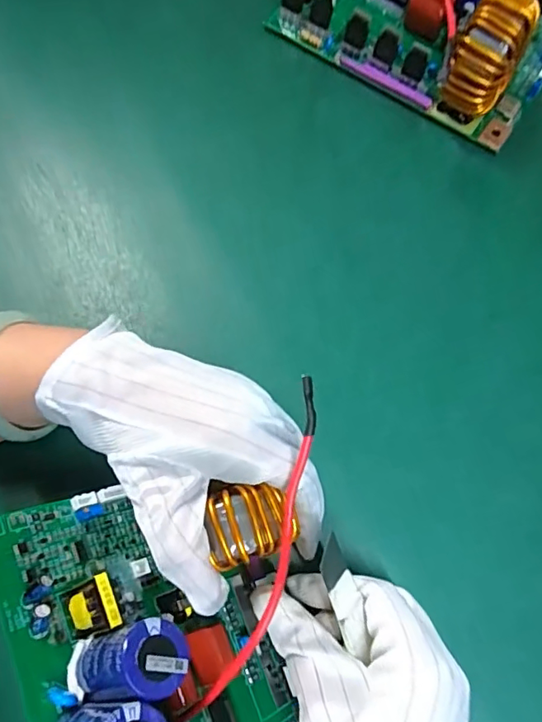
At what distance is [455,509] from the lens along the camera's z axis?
1.047 ft

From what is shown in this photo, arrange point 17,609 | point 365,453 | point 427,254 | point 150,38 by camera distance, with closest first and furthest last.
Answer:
point 17,609 → point 365,453 → point 427,254 → point 150,38

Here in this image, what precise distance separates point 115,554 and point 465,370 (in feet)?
0.801

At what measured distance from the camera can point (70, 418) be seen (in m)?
0.248

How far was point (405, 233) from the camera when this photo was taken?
0.375 m

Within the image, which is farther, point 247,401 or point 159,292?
point 159,292

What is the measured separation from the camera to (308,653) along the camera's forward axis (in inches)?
9.22

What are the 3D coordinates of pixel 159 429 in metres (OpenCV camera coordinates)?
(-0.052, 0.033, 0.239)

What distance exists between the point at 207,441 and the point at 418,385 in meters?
0.168

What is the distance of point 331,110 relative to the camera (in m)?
0.410

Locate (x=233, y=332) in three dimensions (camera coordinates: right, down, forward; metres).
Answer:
(-0.025, -0.016, 0.350)

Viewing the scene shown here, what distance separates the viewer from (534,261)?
371mm

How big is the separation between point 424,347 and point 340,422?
7.6 centimetres

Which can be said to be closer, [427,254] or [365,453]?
[365,453]

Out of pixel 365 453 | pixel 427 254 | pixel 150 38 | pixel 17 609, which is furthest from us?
pixel 150 38

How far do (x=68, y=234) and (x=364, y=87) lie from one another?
0.239 meters

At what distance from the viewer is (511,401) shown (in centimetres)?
34.4

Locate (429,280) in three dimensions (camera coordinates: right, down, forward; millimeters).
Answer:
(105, -50, 365)

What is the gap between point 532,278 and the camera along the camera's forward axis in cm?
36.7

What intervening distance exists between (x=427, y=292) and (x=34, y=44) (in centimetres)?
34.4

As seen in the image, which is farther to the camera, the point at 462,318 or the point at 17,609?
the point at 462,318

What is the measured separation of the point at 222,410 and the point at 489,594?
197mm

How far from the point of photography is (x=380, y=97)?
0.416 meters
